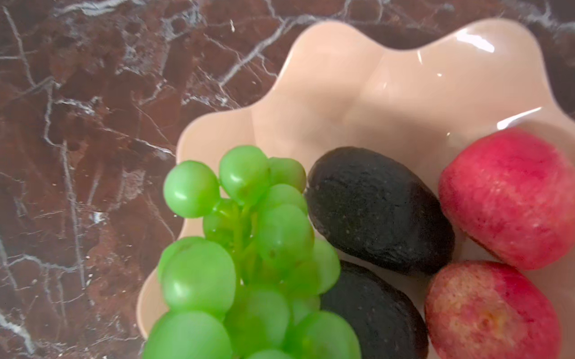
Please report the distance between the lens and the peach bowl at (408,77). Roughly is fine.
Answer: 7 in
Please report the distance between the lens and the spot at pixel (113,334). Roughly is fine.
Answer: 9 in
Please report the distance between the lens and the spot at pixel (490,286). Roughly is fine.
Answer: 5 in
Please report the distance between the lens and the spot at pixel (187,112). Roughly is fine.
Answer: 11 in
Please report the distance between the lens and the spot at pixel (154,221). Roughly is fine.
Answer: 10 in
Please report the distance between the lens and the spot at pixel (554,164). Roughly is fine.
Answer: 5 in
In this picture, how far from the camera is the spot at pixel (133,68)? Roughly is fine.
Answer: 12 in
